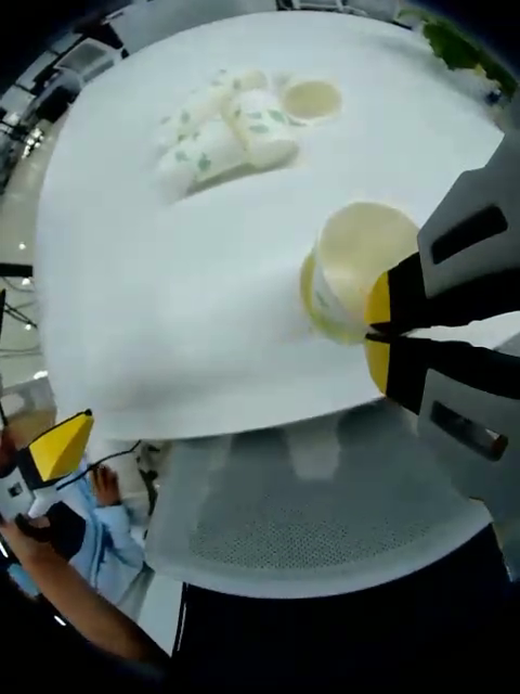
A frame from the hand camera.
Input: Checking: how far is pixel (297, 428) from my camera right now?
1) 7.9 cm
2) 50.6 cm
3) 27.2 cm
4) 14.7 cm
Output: 3
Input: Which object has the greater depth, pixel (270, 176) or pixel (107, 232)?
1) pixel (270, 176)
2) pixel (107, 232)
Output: 2
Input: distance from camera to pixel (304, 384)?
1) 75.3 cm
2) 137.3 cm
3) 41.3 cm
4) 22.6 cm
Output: 4
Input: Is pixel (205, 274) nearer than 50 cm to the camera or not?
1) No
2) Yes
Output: 2
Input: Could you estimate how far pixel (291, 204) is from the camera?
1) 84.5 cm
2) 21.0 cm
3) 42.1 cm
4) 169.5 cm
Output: 2
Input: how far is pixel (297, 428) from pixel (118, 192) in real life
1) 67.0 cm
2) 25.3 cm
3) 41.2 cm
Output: 3
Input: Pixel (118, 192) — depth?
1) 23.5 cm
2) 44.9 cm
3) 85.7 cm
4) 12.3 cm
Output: 1
